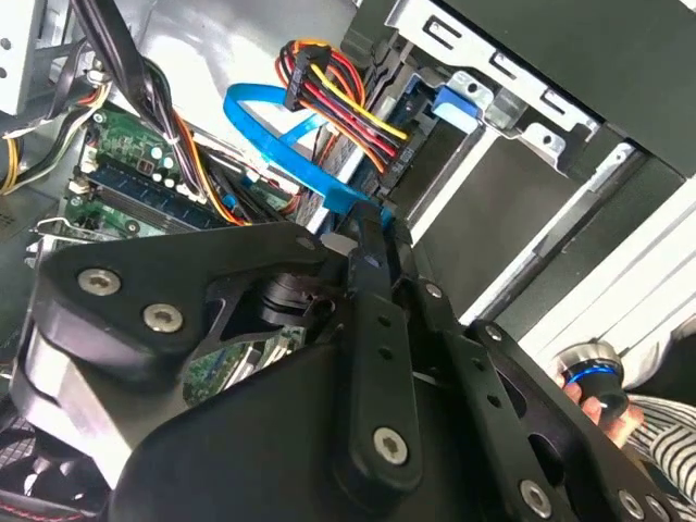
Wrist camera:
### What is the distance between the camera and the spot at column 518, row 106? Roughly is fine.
~6 inches

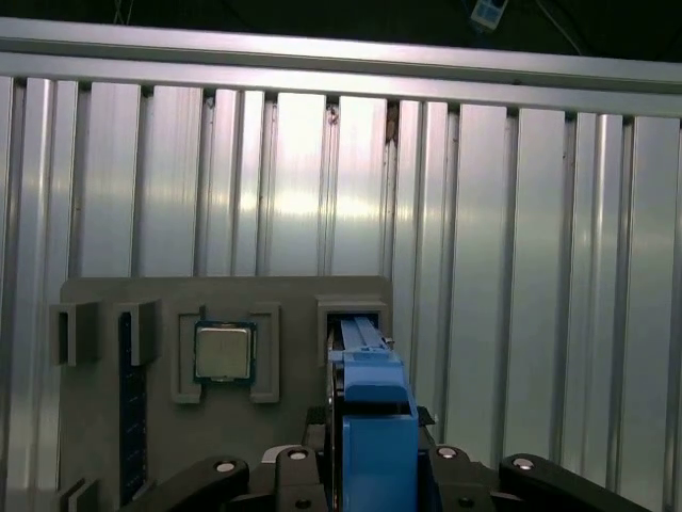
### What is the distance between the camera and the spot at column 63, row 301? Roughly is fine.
~10 inches

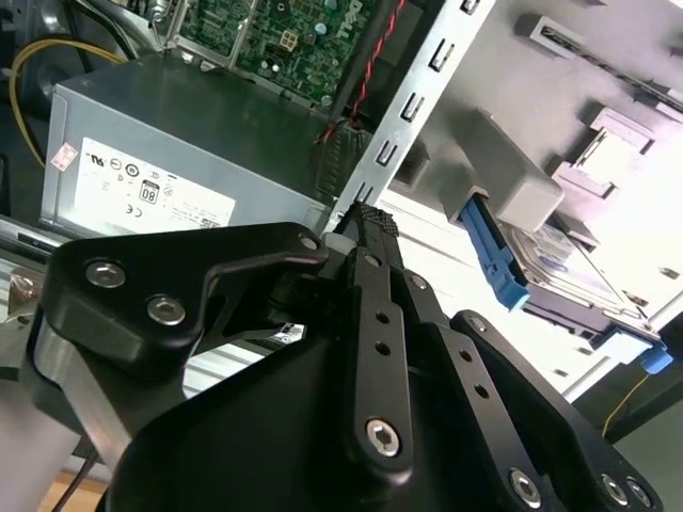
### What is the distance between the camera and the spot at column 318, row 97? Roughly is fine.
~13 inches

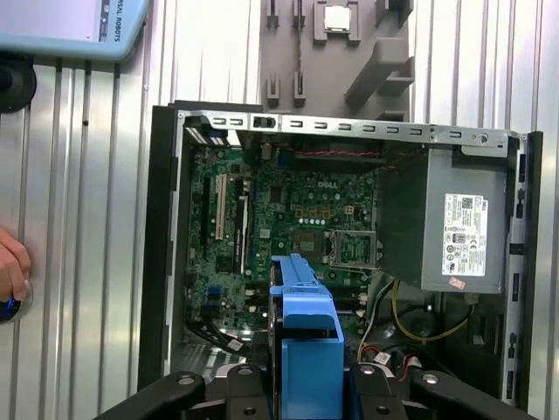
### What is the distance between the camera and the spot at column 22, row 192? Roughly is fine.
~19 inches

